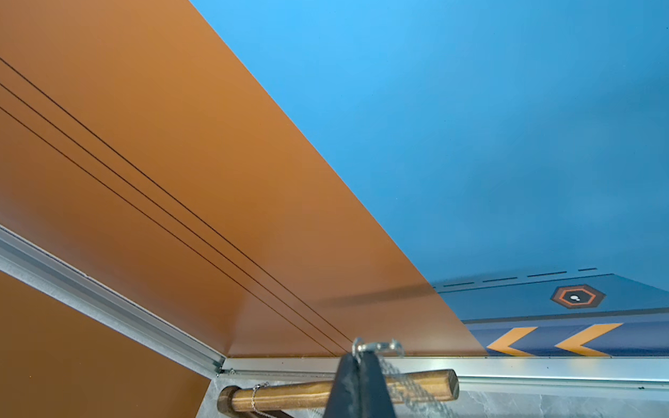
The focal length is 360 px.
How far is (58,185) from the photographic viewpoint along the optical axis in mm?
465

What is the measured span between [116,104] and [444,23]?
0.287 meters

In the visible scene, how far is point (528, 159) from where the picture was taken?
0.250 metres

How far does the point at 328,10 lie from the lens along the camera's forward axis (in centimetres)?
20.7

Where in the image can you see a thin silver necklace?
(376,346)

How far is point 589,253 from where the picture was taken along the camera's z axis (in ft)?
1.002

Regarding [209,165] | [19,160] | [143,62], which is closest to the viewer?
[143,62]

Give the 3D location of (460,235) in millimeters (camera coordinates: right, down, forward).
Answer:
(119, 22, 333)

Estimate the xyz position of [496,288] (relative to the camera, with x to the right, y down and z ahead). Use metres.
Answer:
(0.174, 0.077, 0.382)

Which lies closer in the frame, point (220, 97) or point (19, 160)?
point (220, 97)

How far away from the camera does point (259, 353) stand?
0.788 meters

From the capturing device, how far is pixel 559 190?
0.861ft

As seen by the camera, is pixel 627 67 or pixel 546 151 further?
pixel 546 151

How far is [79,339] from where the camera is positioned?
2.309 feet

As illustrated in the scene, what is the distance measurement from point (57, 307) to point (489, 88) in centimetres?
78.3

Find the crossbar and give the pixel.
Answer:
(291, 395)

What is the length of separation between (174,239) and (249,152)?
231 millimetres

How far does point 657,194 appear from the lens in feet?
0.795

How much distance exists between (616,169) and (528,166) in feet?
0.186
